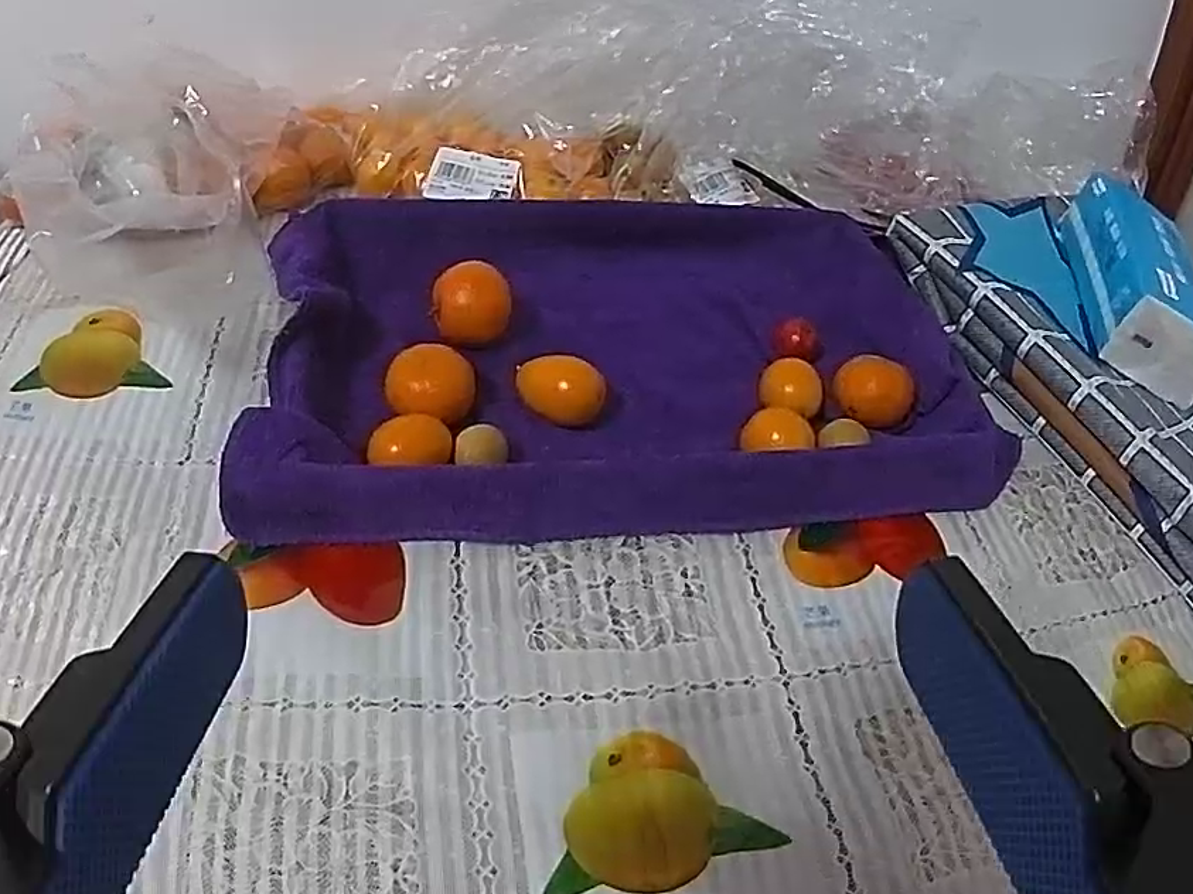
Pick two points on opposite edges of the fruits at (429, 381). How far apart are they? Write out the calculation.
Real size ≈ 4.3 cm
Edge pixels: (385, 373), (477, 390)
Size in pixels = sqrt((477 - 385)^2 + (390 - 373)^2) = 94 px
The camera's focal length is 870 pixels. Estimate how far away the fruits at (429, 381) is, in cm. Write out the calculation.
Depth = focal length * real size / size in pixels = 870 * 4.3 / 94 = 39.8 cm
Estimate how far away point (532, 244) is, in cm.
51.2
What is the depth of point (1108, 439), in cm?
39.4
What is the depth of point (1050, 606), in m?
0.35
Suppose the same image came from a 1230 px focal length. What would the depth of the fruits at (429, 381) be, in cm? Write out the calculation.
Depth = focal length * real size / size in pixels = 1230 * 4.3 / 94 = 56.3 cm
